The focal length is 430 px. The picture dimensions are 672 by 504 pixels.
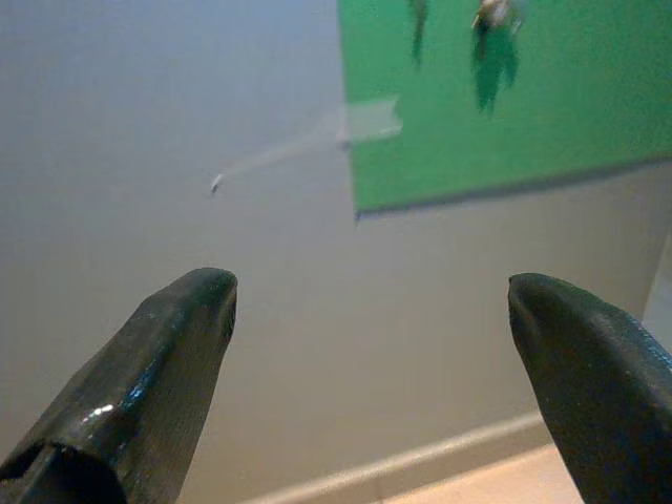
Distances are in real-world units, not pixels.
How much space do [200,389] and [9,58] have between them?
18.09 inches

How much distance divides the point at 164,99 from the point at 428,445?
76.5cm

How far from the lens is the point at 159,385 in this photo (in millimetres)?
64

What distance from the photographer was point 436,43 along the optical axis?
0.496 meters

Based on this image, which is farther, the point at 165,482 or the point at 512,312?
the point at 512,312

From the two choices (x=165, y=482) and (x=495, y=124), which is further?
(x=495, y=124)

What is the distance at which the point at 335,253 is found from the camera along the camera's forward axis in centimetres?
58.1

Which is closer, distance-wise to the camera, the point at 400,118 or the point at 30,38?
the point at 30,38

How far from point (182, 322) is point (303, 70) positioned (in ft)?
1.471

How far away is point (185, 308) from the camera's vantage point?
75mm

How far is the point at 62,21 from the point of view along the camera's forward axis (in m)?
0.388

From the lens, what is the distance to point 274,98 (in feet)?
1.545

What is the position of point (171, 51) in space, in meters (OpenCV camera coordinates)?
(-0.168, -0.199, 0.424)

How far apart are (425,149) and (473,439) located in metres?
0.628

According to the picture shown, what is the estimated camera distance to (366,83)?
49.1 centimetres

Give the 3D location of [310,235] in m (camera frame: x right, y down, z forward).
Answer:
(-0.039, -0.021, 0.558)

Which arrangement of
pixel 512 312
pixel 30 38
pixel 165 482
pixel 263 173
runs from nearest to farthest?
pixel 165 482 < pixel 512 312 < pixel 30 38 < pixel 263 173

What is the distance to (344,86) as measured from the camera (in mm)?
486

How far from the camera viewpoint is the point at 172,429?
0.229 ft

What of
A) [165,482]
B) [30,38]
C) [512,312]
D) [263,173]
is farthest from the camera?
[263,173]

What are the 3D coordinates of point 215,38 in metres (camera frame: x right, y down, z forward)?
(-0.126, -0.216, 0.430)

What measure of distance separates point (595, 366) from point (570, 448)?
2.0 centimetres
